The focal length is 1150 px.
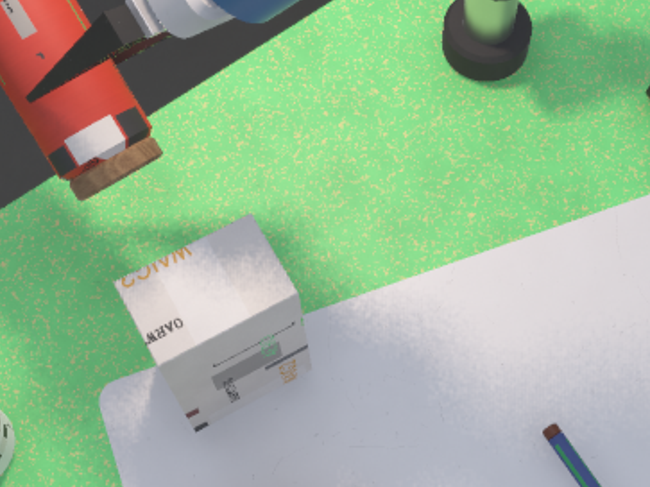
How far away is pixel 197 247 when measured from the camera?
73.3 cm

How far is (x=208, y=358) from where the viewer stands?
28.89 inches

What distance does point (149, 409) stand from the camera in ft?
2.80

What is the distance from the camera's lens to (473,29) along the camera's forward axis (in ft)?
3.01

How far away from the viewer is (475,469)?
0.82 meters

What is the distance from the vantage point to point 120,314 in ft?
2.90

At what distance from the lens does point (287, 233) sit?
0.91m

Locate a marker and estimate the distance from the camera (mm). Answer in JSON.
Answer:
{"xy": [579, 469], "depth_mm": 806}

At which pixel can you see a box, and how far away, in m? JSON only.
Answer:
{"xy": [219, 321], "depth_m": 0.712}

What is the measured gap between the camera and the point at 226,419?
0.85 metres
